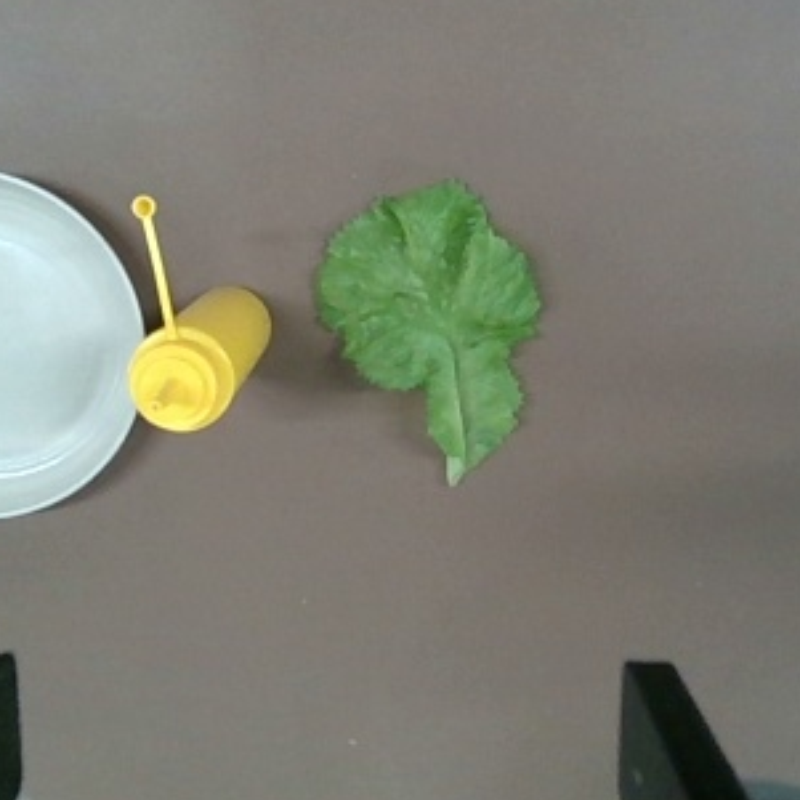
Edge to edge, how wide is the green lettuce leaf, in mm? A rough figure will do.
141 millimeters
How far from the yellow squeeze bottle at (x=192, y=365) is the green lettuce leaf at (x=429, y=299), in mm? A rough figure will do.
170 millimeters
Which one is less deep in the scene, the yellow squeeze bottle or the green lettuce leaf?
the yellow squeeze bottle
